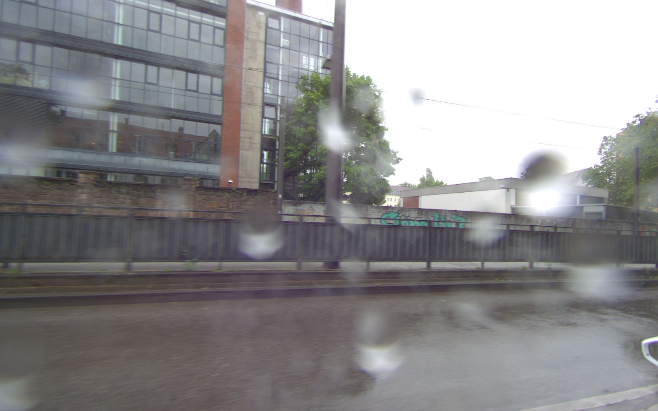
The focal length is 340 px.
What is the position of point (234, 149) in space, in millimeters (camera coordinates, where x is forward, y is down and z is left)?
(22713, -3794, 6506)

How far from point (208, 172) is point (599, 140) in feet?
184

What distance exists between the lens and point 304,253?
266 inches

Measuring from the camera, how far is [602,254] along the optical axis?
8.85 meters

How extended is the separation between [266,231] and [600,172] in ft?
190

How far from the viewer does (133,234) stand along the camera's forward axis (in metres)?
5.53

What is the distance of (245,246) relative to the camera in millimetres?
6099

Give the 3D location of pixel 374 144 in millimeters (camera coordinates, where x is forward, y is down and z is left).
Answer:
(23394, -4259, -3001)

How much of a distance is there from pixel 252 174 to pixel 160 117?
7314mm

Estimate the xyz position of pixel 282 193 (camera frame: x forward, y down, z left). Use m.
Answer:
(15.46, -0.63, 2.24)

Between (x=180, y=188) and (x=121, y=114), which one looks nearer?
(x=180, y=188)

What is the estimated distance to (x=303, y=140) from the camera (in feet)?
74.6

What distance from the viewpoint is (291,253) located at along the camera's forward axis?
6535 mm

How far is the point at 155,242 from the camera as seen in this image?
18.4 ft

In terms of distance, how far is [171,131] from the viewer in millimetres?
25314

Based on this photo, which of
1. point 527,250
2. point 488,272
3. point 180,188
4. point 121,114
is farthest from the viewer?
point 121,114

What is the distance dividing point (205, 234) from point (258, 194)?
9514 mm

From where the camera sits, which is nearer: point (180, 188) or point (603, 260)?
point (603, 260)

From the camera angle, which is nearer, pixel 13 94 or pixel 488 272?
pixel 488 272

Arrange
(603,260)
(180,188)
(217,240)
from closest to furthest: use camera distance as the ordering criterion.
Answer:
(217,240) → (603,260) → (180,188)

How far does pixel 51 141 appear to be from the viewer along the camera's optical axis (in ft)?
61.4

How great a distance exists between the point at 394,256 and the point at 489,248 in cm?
240

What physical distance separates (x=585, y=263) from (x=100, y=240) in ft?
34.6
